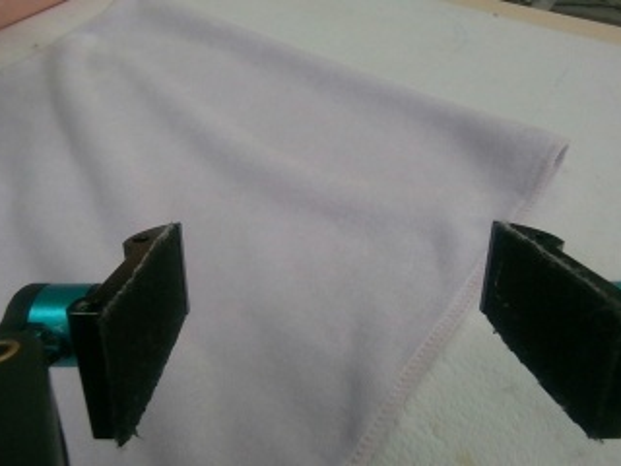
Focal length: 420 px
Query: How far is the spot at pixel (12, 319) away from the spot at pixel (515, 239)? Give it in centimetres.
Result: 10.0 centimetres
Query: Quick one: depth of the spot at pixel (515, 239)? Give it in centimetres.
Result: 9.2 centimetres
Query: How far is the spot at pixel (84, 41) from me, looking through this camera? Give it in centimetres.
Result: 34.6 centimetres
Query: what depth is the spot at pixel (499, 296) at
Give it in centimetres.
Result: 9.7 centimetres
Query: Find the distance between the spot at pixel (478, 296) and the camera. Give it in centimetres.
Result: 18.1 centimetres
